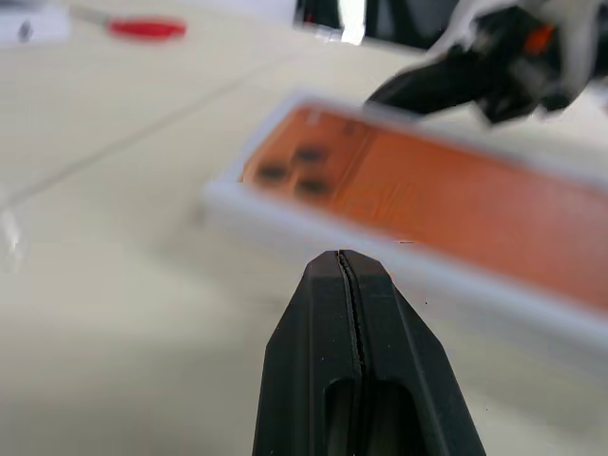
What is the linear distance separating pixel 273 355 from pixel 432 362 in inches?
1.04

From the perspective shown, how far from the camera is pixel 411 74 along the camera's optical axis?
0.228 meters

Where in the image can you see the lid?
(456, 203)

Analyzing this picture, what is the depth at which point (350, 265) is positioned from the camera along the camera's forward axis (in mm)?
82

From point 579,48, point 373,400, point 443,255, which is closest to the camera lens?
point 373,400

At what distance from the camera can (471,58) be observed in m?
0.221

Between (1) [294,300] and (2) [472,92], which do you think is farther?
(2) [472,92]

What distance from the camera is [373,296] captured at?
7.0 cm

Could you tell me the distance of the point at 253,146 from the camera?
181 mm

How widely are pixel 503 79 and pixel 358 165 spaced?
114mm

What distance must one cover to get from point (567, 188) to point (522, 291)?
79 millimetres

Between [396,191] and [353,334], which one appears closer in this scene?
[353,334]

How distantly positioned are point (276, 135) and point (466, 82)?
0.123 m

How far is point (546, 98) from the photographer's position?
200 mm

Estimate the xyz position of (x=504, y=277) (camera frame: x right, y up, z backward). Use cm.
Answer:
(7.3, -1.7, -13.6)

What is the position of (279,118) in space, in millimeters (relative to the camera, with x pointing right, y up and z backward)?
(-13, 60, -198)

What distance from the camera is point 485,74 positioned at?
220 millimetres

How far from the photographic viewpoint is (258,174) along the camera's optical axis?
0.556 feet
